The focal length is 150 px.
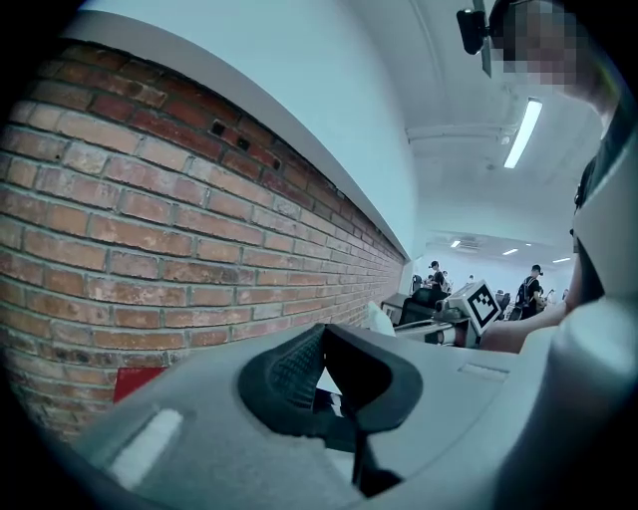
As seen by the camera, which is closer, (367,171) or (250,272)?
(250,272)

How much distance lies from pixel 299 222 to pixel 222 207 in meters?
0.264

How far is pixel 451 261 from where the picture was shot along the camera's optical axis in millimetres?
3884

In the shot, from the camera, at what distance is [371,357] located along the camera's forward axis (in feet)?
0.202

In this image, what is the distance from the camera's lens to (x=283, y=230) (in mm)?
481

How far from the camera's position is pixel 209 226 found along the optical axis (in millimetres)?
307

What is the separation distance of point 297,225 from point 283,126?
1.027ft

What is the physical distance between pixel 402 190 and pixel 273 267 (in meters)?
1.356

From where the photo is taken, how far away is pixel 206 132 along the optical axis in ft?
0.819

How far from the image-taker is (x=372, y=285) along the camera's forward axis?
1290 mm

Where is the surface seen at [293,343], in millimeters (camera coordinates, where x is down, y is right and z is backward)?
(53, -16, -78)

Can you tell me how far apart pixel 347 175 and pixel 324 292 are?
1.711ft

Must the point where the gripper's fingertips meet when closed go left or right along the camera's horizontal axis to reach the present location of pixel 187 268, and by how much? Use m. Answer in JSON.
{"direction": "left", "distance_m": 0.309}

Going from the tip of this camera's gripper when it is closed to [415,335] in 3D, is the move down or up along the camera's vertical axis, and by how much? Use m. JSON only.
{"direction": "down", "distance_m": 0.073}

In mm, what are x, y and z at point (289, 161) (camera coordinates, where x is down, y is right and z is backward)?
(-300, -104, -454)

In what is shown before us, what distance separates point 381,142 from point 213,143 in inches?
33.77

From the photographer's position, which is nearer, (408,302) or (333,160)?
(333,160)

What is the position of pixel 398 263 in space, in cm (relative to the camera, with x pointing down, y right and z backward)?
(18.6, 122.6, -222.8)

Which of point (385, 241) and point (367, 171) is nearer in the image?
point (367, 171)

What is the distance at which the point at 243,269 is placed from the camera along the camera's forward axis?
1.280ft

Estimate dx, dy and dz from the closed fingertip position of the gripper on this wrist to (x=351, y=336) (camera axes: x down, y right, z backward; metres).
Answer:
(-0.002, 0.011, 0.026)

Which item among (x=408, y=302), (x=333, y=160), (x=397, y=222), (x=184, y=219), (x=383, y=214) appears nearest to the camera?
(x=184, y=219)

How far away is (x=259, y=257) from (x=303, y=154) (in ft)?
1.151

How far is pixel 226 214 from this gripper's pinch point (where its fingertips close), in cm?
36.2

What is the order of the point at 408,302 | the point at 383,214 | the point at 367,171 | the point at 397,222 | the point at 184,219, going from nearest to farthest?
the point at 184,219, the point at 367,171, the point at 383,214, the point at 397,222, the point at 408,302

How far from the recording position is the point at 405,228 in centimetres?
156.8

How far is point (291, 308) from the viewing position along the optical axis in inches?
21.76
